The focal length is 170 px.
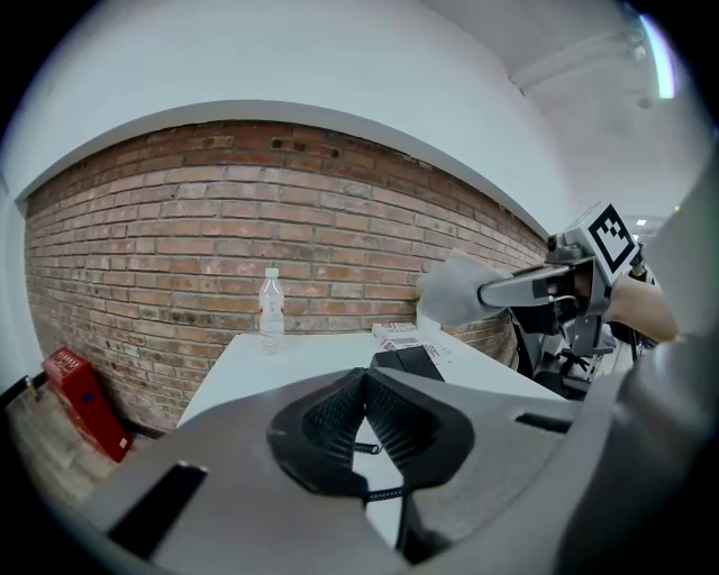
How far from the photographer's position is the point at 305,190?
0.48 meters

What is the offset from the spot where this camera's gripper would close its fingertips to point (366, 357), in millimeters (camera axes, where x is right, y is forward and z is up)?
(7, 357, -153)

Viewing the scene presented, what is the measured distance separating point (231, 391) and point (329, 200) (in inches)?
22.53

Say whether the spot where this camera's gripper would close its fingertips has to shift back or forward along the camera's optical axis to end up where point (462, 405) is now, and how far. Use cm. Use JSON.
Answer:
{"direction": "back", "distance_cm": 5.7}

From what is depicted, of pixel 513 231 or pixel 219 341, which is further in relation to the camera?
pixel 513 231

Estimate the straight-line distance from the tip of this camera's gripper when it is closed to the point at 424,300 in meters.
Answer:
0.14

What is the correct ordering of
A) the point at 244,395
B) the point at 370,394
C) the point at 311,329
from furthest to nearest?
1. the point at 311,329
2. the point at 244,395
3. the point at 370,394

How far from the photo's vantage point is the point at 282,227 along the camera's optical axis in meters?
0.48

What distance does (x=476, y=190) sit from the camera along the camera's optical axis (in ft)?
2.32

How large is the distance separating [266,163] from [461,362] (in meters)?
0.87

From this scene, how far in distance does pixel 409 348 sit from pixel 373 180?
552 mm

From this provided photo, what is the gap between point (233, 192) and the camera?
409 mm

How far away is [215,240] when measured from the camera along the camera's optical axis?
0.42 meters

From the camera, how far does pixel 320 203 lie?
50.4 centimetres

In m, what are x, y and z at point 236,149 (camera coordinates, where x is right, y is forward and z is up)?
(-0.400, 0.380, 0.439)

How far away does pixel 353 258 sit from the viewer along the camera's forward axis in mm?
570

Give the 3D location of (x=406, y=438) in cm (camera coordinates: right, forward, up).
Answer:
(2.1, 6.3, -7.2)

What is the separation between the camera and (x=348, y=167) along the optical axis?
20.02 inches

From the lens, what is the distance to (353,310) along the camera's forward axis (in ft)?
1.97

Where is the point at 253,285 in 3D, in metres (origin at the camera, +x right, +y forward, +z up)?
(-0.338, 0.478, 0.002)

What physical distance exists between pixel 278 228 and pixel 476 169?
774mm

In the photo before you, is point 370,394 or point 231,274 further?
point 231,274

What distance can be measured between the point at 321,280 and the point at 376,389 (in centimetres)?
48.3

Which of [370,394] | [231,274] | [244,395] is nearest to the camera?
[370,394]

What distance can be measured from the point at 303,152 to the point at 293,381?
2.170 feet

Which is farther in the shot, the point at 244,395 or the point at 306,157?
the point at 306,157

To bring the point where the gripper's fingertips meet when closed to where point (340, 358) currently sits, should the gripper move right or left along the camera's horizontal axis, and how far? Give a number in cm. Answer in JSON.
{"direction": "left", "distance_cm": 6.5}
